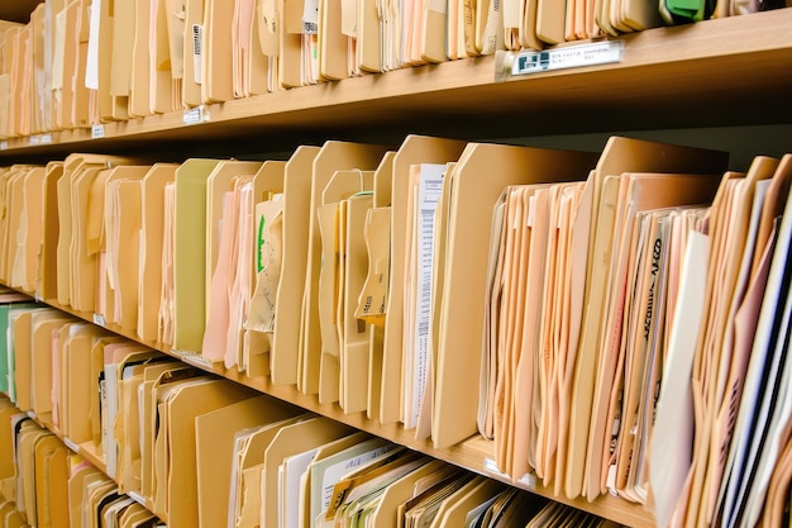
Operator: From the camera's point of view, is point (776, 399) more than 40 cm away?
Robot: yep
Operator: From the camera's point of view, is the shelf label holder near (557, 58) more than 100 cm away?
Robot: nope
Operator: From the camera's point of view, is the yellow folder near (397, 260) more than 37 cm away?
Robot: yep
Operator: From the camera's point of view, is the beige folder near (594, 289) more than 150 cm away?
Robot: nope
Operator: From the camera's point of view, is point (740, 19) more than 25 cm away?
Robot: yep
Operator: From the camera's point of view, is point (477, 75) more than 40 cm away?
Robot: yep
